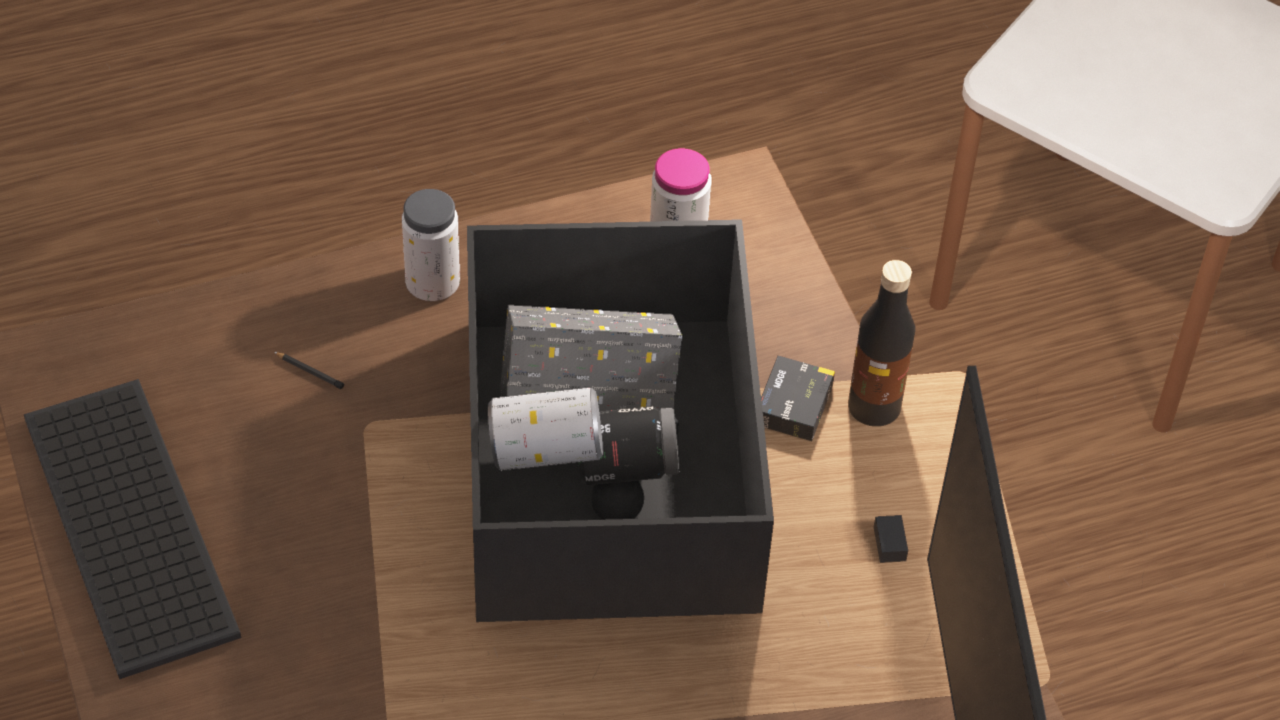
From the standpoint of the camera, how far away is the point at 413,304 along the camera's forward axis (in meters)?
2.975

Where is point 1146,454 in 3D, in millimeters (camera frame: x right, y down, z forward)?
(728, 136, 3742)

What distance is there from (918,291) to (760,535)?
53.74 inches

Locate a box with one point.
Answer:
(592, 355)

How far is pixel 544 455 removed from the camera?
2648 millimetres

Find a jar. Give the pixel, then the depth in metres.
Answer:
[634, 446], 2.704 metres

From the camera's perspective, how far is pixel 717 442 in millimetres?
2863

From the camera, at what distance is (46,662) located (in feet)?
11.386

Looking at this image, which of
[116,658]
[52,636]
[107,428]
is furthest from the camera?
[52,636]

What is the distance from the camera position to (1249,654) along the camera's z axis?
11.605ft

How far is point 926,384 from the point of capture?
115.21 inches

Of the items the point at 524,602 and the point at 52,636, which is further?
the point at 52,636

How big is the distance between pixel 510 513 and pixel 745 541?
0.301 metres

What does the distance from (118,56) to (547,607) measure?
5.931 feet

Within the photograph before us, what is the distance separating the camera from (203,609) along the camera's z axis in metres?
2.696

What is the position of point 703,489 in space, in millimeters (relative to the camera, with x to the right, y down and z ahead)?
(69, 140, 2823)

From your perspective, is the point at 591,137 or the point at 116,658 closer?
the point at 116,658

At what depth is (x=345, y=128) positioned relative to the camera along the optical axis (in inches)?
160.99

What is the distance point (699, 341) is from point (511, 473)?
0.280 metres
